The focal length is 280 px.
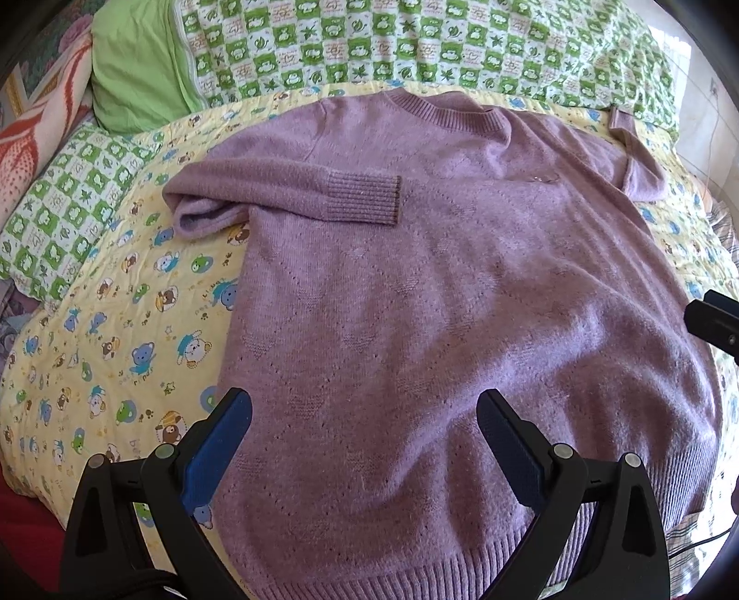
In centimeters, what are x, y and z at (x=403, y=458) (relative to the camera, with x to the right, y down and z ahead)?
(2.4, 8.9, 15.3)

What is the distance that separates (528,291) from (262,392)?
8.73 inches

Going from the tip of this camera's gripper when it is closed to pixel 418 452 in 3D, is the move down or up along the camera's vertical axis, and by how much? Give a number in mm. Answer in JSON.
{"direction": "down", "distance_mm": 51}

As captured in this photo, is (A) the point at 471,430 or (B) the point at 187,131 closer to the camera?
(A) the point at 471,430

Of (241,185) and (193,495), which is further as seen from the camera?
(241,185)

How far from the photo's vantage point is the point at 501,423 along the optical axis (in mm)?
85

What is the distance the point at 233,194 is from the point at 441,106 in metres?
0.309

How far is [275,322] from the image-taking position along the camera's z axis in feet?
0.699

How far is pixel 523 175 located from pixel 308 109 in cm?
31.7

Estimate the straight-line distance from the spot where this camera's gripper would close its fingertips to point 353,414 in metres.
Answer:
0.053

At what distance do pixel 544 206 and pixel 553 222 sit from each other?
0.076 ft

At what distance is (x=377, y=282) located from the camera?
0.228m

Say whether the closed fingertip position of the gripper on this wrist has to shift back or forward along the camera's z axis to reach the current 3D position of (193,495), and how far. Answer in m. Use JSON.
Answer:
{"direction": "back", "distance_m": 0.075}

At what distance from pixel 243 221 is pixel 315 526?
11.68 inches

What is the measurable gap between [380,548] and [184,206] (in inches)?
14.68

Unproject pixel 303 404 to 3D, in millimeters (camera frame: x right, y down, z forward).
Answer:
(-40, 62, 178)

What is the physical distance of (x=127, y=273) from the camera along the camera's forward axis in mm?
277

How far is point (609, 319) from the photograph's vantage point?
0.182m

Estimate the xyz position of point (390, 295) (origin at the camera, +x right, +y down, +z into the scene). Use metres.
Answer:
(0.020, -0.011, 0.219)

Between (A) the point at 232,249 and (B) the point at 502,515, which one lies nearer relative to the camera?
(B) the point at 502,515

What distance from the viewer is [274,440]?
0.545ft

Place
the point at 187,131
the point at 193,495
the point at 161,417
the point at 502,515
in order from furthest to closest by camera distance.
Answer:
the point at 187,131
the point at 161,417
the point at 502,515
the point at 193,495

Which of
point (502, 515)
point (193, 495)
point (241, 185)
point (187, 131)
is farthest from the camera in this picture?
point (187, 131)

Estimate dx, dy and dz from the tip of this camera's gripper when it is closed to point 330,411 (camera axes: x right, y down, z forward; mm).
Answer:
(-22, 31, 45)

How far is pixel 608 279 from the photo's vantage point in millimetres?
209

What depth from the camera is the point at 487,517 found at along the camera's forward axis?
12.8 centimetres

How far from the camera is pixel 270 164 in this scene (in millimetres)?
260
